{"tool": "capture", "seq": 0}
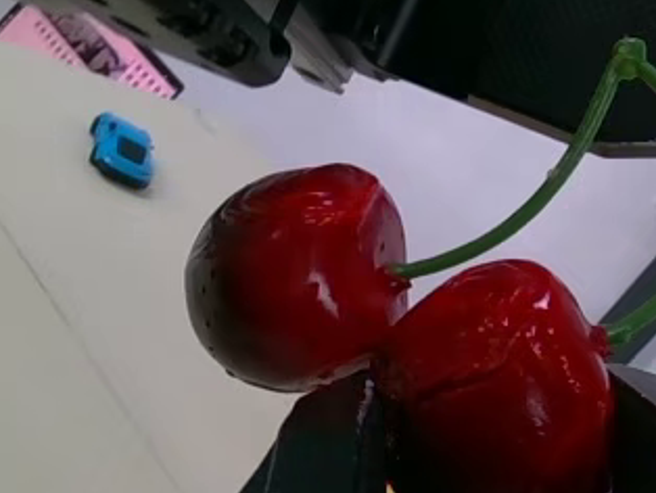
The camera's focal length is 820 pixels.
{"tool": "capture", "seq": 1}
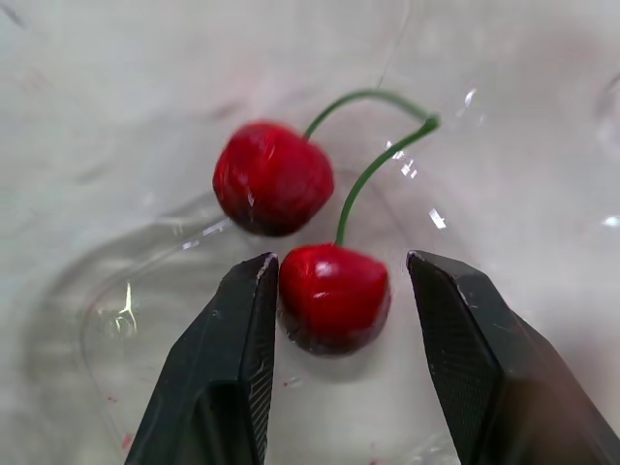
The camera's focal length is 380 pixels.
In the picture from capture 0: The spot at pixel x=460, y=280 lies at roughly 3.7 inches from the camera.
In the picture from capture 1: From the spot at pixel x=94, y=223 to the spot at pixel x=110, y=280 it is 0.7 inches.
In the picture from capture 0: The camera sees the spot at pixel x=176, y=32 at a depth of 4.6 inches.
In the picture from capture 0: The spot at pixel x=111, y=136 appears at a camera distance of 24.6 inches.
